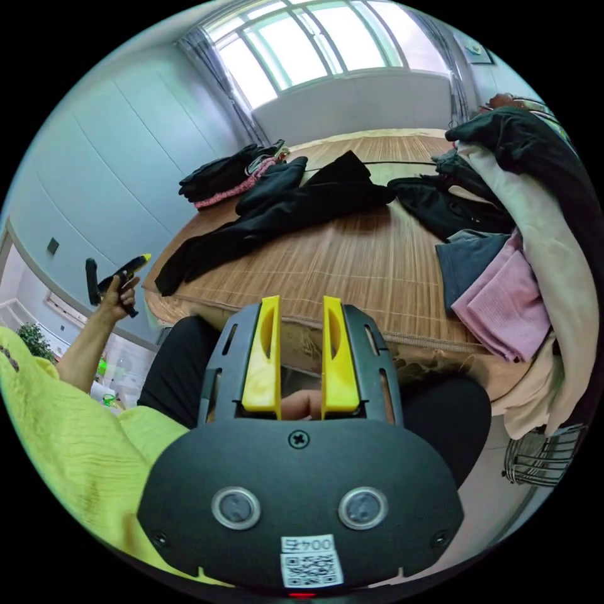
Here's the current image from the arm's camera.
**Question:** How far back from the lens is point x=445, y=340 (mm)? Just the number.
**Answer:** 228

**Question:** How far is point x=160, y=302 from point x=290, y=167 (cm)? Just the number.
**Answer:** 92.3

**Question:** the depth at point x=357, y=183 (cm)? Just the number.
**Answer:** 40.8

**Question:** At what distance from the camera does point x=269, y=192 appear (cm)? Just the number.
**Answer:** 61.0

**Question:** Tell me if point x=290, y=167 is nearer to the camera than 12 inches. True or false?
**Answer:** False.

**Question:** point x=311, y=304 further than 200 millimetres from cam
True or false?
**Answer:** True.

